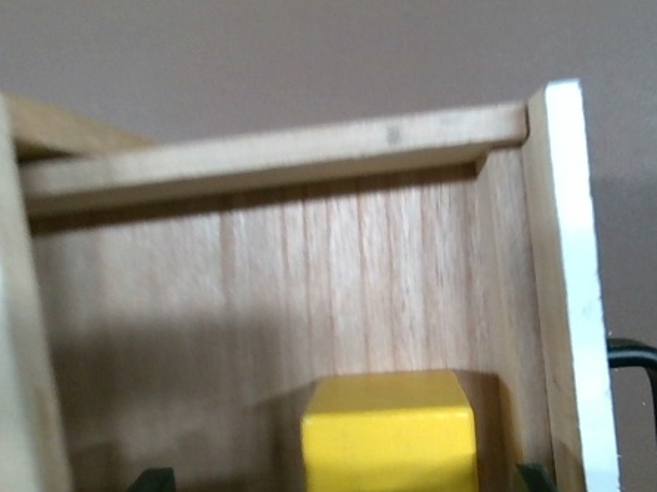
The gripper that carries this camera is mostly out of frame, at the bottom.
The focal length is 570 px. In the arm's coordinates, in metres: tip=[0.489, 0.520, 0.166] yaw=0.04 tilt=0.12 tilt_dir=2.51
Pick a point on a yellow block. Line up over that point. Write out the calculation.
Yellow block: at (391, 491)
Where the gripper would land: (345, 474)
Offset right in the picture ≈ 0.014 m
Offset up in the picture ≈ -0.001 m
Picture right, in the arm's axes = (cos(yaw), sin(yaw)) = (cos(0.04), sin(0.04)) = (0.999, 0.040)
Picture up, in the arm's axes = (-sin(yaw), cos(yaw)) = (-0.040, 0.999)
Move = offset right · picture right + offset up · picture up = 0.014 · (0.999, 0.040) + (-0.001) · (-0.040, 0.999) = (0.014, 0.000) m
New position = tip + move = (0.489, 0.520) + (0.014, 0.000) = (0.503, 0.520) m
Distance to move = √(0.014² + 0.000²) = 0.014 m
Already lined up (within 0.02 m)? 0.014 < 0.02, so yes
